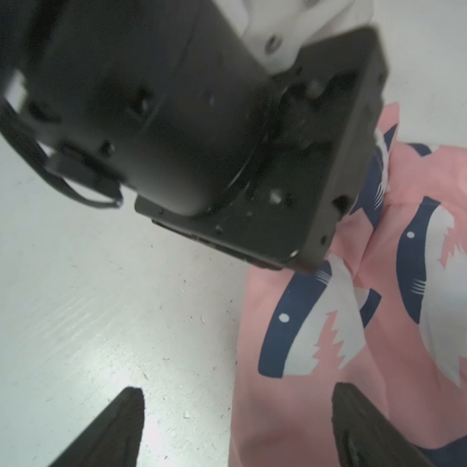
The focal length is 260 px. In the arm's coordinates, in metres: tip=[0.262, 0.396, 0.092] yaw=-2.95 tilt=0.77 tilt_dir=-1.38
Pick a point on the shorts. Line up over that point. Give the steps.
Shorts: pixel (436, 282)
Going straight down, the gripper lands at: (214, 359)
Gap right in the image ≈ 0.141 m
Gap up in the image ≈ 0.044 m
Image right, in the arm's axes = (cos(yaw), sin(yaw)) = (cos(-2.95), sin(-2.95)) = (-0.982, -0.190)
Image up, in the arm's axes = (-sin(yaw), cos(yaw)) = (0.190, -0.982)
Move = gap right × image right + gap up × image up = 0.141 × (-0.982, -0.190) + 0.044 × (0.190, -0.982) = (-0.130, -0.070) m
Target = tip + move = (0.262, 0.396) + (-0.130, -0.070) = (0.132, 0.326) m
Distance to move = √((-0.130)² + (-0.070)²) = 0.148 m
Lined up already (within 0.02 m)? 0.148 ≥ 0.02, so no
